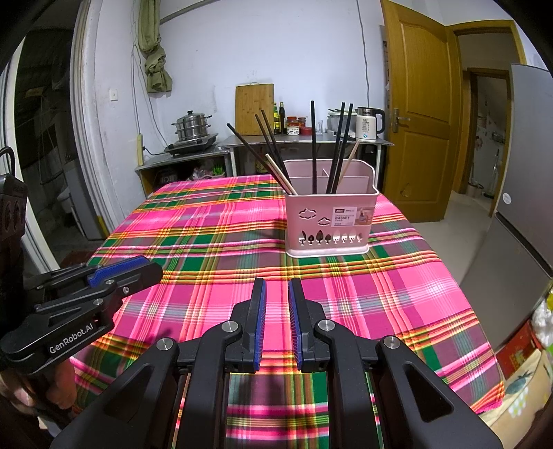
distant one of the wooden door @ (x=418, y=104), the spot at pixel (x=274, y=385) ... wooden door @ (x=418, y=104)
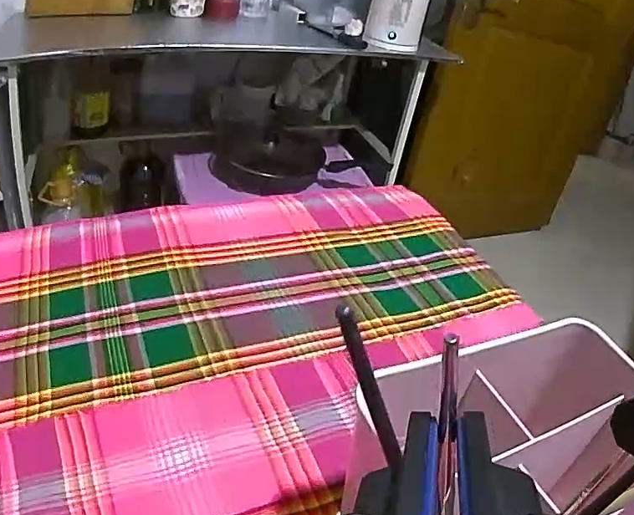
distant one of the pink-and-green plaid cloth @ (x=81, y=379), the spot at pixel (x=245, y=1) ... spot at pixel (x=245, y=1)
